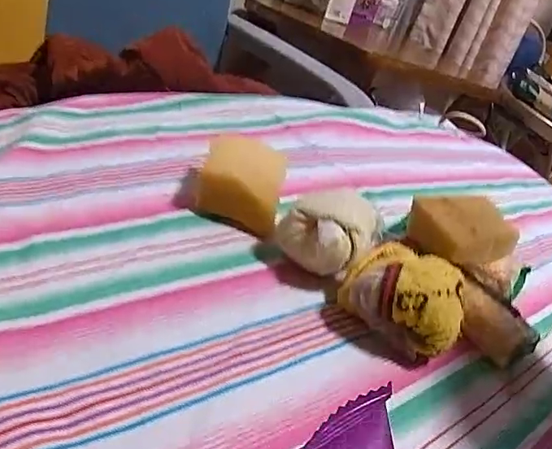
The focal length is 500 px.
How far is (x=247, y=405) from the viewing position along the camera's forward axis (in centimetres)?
20.7

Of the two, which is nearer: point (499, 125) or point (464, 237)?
point (464, 237)

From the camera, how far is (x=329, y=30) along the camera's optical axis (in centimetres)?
107.0

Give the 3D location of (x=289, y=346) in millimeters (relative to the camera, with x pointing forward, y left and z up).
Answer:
(246, -6, -61)

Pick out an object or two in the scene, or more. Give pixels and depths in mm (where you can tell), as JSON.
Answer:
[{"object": "yellow rolled cloth", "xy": [410, 300], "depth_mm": 246}, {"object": "cluttered desk", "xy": [397, 52]}, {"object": "striped cloth", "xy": [32, 312], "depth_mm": 219}, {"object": "cream rolled cloth", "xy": [328, 231], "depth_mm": 282}]

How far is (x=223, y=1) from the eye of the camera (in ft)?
3.219

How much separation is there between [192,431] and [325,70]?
752 millimetres

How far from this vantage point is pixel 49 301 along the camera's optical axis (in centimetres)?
22.8

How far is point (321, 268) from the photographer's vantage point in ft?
0.941

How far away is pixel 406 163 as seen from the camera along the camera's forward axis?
52.5 cm

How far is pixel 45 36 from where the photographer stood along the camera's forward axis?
807 millimetres

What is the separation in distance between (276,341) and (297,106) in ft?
1.150

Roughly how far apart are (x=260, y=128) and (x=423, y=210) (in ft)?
0.643

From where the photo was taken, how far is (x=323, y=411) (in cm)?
21.5

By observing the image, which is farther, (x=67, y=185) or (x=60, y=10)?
(x=60, y=10)

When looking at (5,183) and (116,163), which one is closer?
(5,183)

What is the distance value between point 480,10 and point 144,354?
158.7cm

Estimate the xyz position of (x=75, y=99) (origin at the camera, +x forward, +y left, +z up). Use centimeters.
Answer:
(43.9, 18.5, 12.7)
